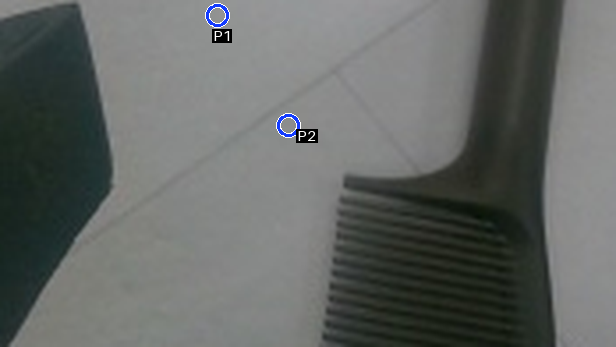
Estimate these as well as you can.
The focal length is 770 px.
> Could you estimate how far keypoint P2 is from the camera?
7.2 in
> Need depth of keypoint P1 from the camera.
7.5 in
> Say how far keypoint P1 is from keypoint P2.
1.3 in
